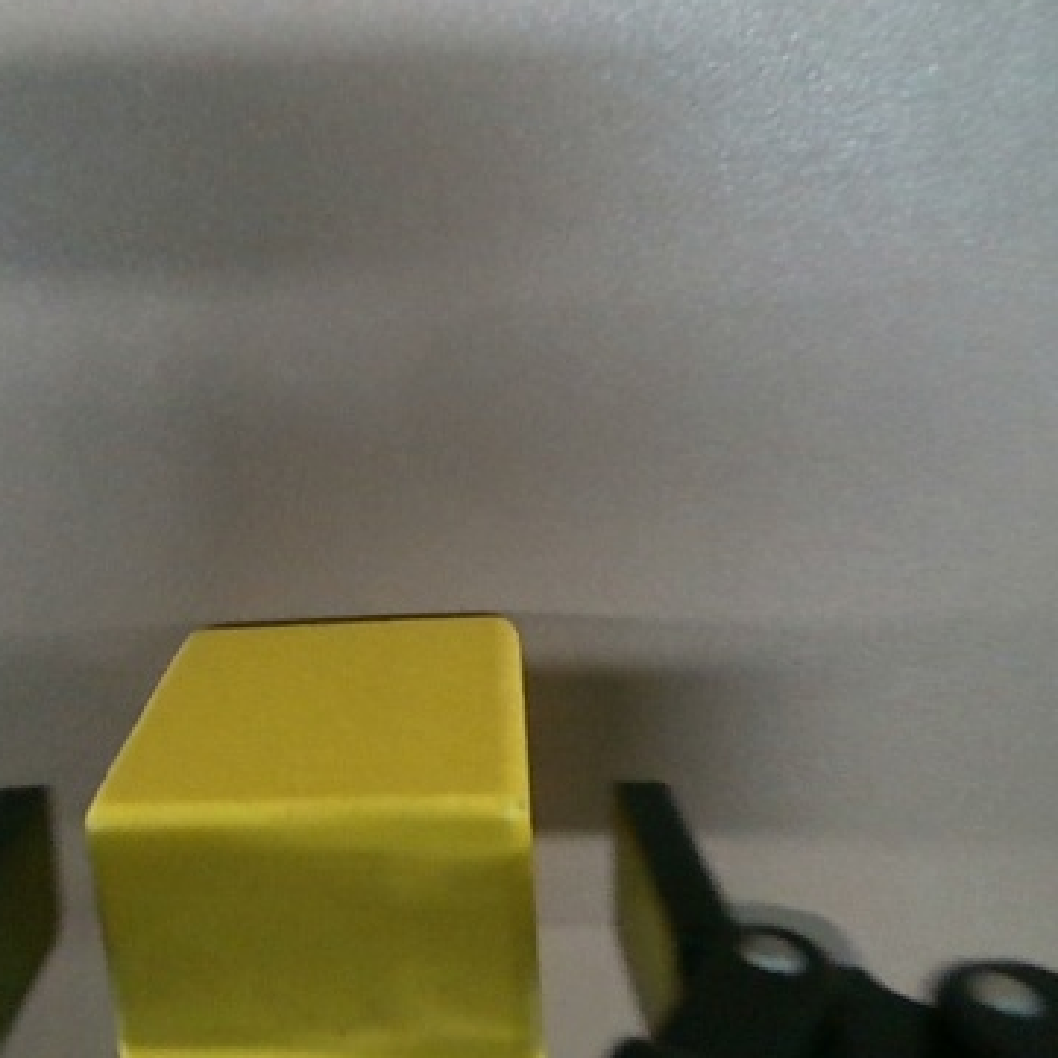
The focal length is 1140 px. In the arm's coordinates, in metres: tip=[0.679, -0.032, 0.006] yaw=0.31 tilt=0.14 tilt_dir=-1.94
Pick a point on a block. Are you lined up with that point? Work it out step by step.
Block: at (315, 804)
Where the gripper would land: (334, 824)
Error right in the picture ≈ 0.004 m
Error up in the picture ≈ 0.026 m
Picture right, in the arm's axes = (cos(yaw), sin(yaw)) = (cos(0.31), sin(0.31)) = (0.952, 0.305)
Picture up, in the arm's axes = (-sin(yaw), cos(yaw)) = (-0.305, 0.952)
Move = error right × picture right + error up × picture up = 0.004 × (0.952, 0.305) + 0.026 × (-0.305, 0.952) = (-0.004, 0.026) m
Goal = tip + move = (0.679, -0.032) + (-0.004, 0.026) = (0.675, -0.006) m
Distance to move = √((-0.004)² + 0.026²) = 0.026 m
Lined up (within 0.02 m)? 0.026 ≥ 0.02, so no
